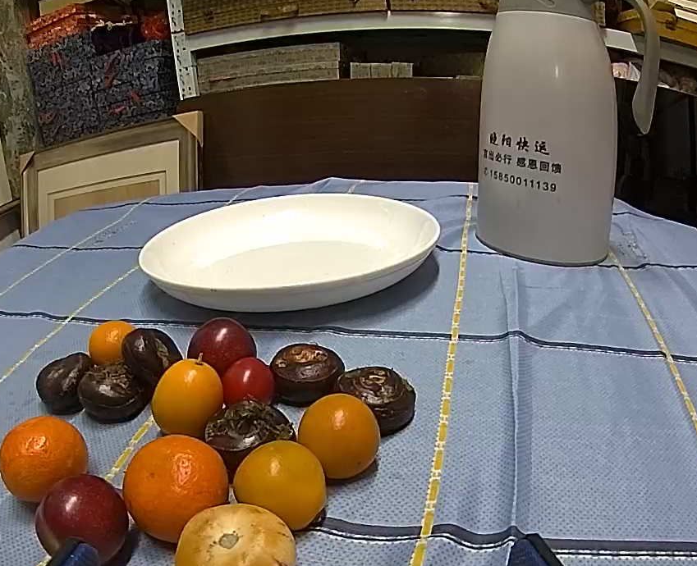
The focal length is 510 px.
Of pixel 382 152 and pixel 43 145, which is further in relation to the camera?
pixel 43 145

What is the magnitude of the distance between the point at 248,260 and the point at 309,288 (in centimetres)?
15.6

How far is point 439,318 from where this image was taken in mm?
355

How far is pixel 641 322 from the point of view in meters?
0.342

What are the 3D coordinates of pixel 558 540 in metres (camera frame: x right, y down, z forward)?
(0.089, 0.100, 0.175)

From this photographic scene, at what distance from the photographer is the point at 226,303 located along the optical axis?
13.25 inches

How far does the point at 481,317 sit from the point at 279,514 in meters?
0.225

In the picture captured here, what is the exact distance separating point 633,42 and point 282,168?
98.6cm

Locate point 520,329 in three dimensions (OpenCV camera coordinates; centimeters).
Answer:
(11.9, 2.8, 33.6)

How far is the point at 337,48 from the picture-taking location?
1.232m

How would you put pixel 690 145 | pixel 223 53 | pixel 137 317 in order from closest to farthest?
pixel 137 317 → pixel 690 145 → pixel 223 53

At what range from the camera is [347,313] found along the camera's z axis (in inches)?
14.31

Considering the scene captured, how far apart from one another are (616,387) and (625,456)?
6.2 centimetres

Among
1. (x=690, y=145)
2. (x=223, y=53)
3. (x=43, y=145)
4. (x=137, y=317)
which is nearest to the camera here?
(x=137, y=317)

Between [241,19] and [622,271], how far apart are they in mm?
1140

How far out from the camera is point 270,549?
0.149m

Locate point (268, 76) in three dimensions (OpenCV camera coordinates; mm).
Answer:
(-201, -568, 1280)

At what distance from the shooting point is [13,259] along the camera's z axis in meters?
0.572

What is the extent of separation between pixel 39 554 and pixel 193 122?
4.104 ft

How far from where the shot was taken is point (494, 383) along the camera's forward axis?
0.279 m

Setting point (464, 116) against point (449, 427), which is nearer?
point (449, 427)

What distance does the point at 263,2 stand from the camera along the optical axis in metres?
1.157

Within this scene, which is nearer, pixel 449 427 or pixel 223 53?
pixel 449 427
